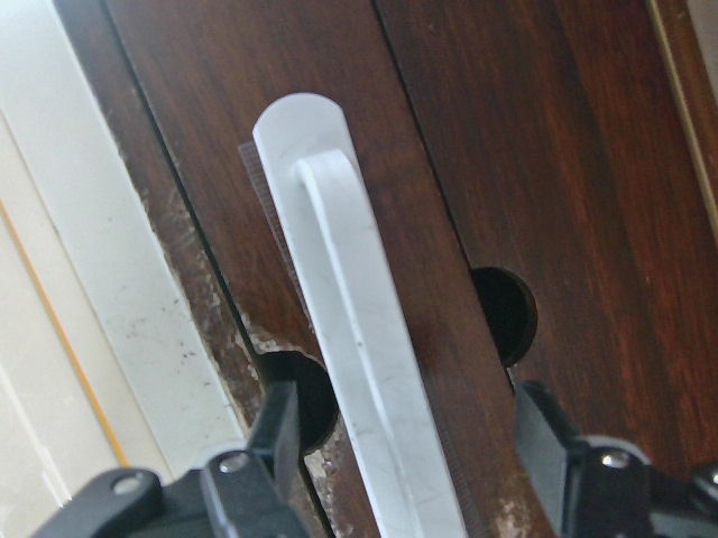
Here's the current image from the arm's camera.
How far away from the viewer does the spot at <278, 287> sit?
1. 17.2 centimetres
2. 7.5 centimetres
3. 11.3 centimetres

1

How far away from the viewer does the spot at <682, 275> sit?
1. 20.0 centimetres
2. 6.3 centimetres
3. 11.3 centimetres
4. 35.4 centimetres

1

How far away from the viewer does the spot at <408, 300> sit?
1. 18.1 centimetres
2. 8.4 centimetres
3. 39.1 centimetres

1

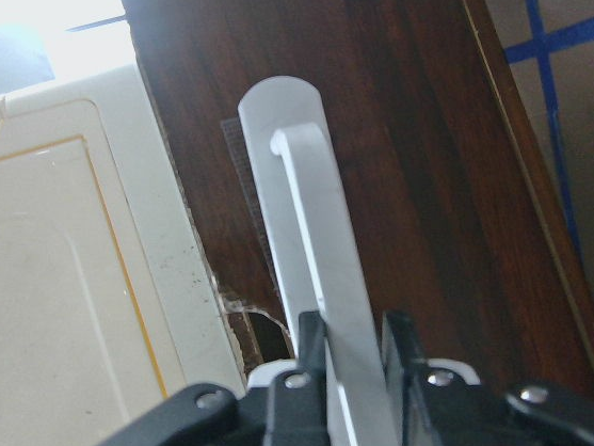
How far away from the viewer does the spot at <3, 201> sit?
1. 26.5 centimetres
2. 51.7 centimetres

1

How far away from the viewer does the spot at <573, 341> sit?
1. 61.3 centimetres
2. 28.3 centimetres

2

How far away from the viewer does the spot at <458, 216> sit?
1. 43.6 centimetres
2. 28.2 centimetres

2

